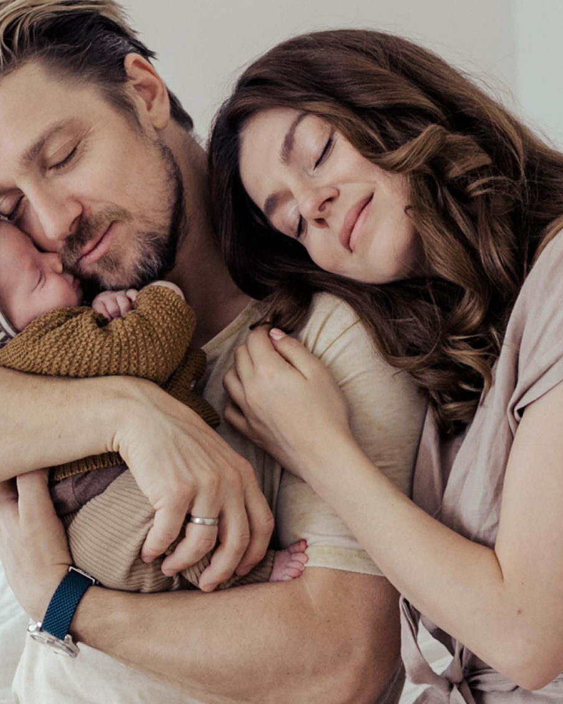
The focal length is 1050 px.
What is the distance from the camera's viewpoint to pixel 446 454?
127 centimetres

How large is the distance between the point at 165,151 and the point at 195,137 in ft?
0.49

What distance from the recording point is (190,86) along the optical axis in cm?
328

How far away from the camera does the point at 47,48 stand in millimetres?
1406

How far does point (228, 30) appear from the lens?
3.33 metres

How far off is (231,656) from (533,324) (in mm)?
486

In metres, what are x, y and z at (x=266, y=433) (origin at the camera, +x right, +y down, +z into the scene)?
(-0.02, 0.10, 1.28)

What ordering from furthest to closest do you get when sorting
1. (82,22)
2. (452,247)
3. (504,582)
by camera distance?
(82,22) → (452,247) → (504,582)

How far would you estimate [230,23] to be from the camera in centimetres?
334

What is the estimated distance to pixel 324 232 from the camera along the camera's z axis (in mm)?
1297

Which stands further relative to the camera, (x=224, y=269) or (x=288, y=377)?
(x=224, y=269)

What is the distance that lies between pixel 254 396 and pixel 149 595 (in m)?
0.26

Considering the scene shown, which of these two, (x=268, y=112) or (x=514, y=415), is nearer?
(x=514, y=415)

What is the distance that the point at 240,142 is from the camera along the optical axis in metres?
1.42

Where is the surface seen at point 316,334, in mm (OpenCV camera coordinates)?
(45, -22, 1341)

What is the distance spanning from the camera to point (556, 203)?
1.23 meters

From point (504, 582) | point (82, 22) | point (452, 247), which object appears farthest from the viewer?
point (82, 22)

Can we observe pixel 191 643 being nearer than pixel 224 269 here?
Yes

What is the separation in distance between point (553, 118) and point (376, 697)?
2.76 m

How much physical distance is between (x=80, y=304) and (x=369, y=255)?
0.40 meters

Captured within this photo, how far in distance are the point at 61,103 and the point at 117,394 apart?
424 mm

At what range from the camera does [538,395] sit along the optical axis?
1.04m

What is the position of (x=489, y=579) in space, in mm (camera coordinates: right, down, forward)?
(204, 223, 1035)
